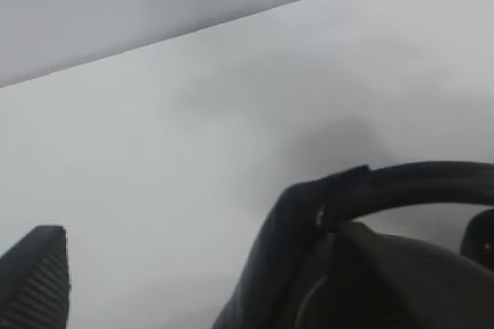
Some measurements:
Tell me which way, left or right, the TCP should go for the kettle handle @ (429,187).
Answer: Right!
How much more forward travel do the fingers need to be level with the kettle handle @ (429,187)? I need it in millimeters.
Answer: Still 13 mm.
